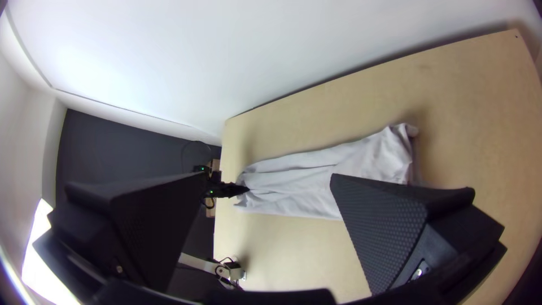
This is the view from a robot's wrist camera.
### For this image, determine the depth of the spot at pixel (339, 28). Use centimeters.
35.6 centimetres

### Which is farther away in this picture, the strip @ (305, 183) or the spot at pixel (182, 151)?
the spot at pixel (182, 151)

### Depth of the spot at pixel (374, 125) from the viewer (centimeters)?
38.1 centimetres

### depth of the spot at pixel (236, 130)
Use centimeters.
87.1 centimetres

### the spot at pixel (392, 11) further from lens than the spot at pixel (292, 96)
nope

### For this image, determine the depth of the spot at pixel (333, 251). Use centimeters.
37.4 centimetres

